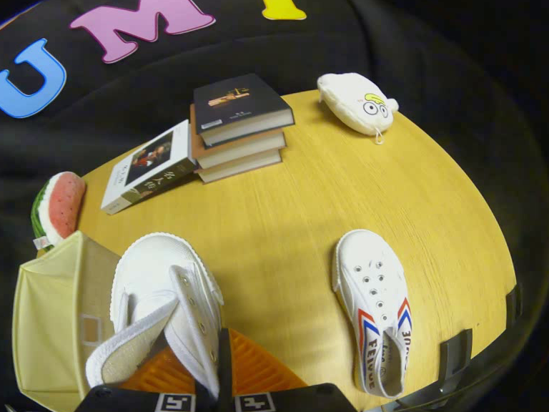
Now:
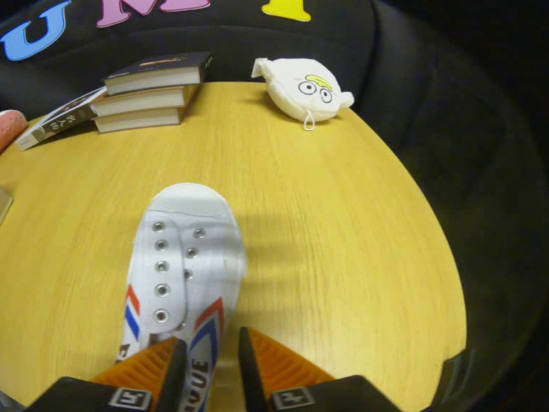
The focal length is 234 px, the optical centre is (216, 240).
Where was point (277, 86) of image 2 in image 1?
[345, 109]
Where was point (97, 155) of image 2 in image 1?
[227, 209]
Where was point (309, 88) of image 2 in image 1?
[372, 108]
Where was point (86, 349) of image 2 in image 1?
[323, 359]
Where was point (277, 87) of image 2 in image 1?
[345, 111]
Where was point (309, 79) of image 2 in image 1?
[368, 99]
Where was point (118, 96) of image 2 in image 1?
[220, 146]
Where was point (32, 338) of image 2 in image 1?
hidden
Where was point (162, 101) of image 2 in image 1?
[266, 145]
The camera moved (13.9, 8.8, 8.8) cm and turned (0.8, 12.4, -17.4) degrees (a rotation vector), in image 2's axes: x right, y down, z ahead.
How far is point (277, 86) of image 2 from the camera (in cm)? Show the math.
Same point in image 1: (345, 109)
Lens distortion: too large to triangulate
Depth by eye ≈ 29.9 cm
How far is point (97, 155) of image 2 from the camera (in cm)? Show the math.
Same point in image 1: (227, 209)
Lens distortion: too large to triangulate
Depth by eye ≈ 31.6 cm
